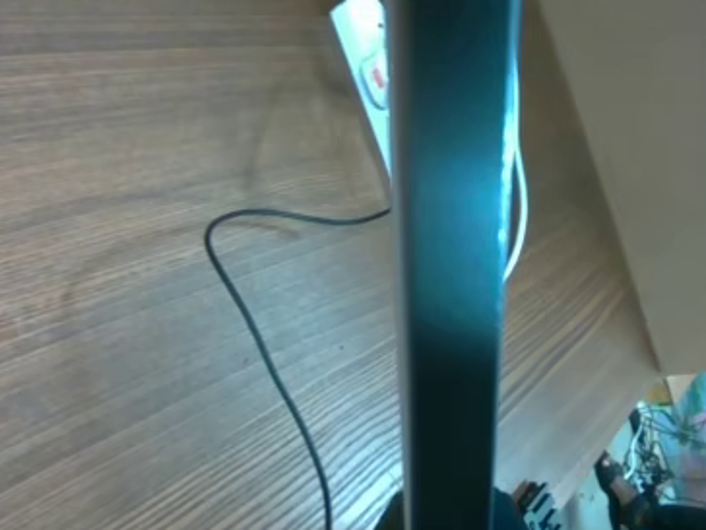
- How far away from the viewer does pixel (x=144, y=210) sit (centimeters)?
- 45.0 centimeters
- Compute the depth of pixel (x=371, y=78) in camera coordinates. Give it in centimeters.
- 59.0 centimeters
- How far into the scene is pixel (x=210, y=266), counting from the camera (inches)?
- 18.5 inches
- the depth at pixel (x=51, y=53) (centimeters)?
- 43.7 centimeters
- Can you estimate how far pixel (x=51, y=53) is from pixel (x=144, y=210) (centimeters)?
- 11.0 centimeters
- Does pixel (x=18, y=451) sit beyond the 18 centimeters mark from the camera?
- yes
